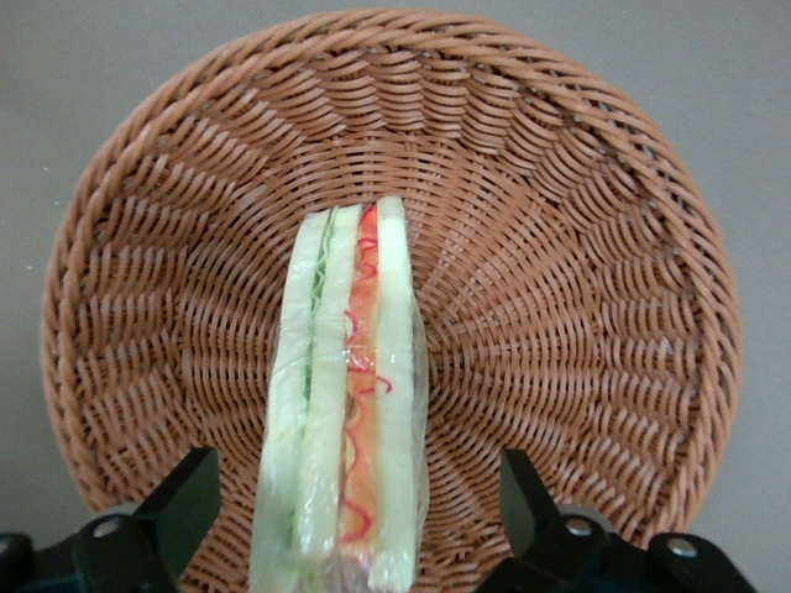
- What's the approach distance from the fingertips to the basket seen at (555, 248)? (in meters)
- About 0.076 m
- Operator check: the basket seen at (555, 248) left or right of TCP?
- Right
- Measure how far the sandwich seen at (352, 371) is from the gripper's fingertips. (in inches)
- About 1.2 in
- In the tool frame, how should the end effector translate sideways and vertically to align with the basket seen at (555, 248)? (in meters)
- Right by 0.087 m, up by 0.066 m
